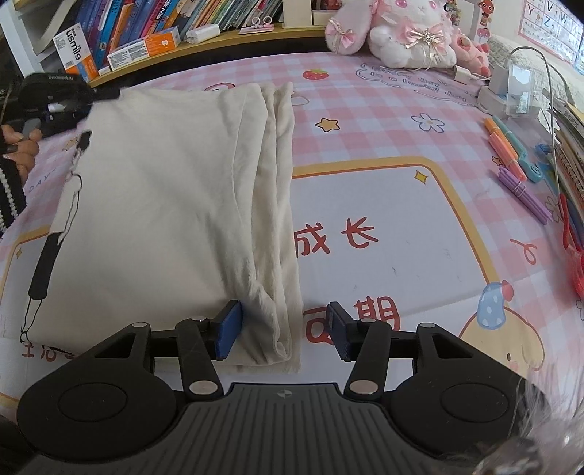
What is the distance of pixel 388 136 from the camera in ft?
0.834

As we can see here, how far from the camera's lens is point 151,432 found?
3.9 cm

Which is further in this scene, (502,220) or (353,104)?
(353,104)

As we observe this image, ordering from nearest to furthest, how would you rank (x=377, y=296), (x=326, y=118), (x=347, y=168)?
(x=377, y=296)
(x=347, y=168)
(x=326, y=118)

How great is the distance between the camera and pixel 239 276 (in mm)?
148

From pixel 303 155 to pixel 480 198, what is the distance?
175 millimetres

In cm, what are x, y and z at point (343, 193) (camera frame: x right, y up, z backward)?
(5.0, 4.0, -21.6)

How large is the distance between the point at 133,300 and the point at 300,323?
4.09 inches

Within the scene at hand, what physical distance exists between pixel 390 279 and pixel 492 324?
0.294 ft

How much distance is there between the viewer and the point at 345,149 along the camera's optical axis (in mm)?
245

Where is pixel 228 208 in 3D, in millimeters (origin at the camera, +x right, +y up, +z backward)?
(-34, 22, -168)

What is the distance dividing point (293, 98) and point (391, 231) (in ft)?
0.699

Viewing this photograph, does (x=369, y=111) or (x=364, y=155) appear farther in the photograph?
(x=369, y=111)

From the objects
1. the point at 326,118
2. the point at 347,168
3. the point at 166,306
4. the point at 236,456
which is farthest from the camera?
the point at 326,118

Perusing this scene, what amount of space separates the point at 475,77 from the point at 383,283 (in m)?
0.442

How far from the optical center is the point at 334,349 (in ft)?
0.506

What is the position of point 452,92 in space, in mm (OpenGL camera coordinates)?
(263, 232, -313)

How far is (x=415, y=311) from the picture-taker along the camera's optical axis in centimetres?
16.1

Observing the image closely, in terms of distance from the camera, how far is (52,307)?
0.476 ft

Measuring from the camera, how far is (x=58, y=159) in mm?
307

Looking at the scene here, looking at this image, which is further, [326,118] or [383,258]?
[326,118]

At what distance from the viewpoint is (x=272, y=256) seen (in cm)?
15.6

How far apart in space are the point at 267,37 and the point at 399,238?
429 millimetres
